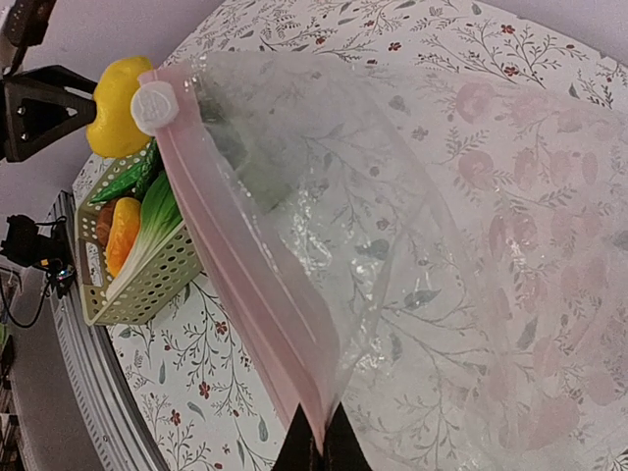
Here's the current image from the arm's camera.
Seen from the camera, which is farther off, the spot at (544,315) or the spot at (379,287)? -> spot at (379,287)
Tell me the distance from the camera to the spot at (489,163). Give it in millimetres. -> 274
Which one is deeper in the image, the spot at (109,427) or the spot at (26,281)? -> spot at (26,281)
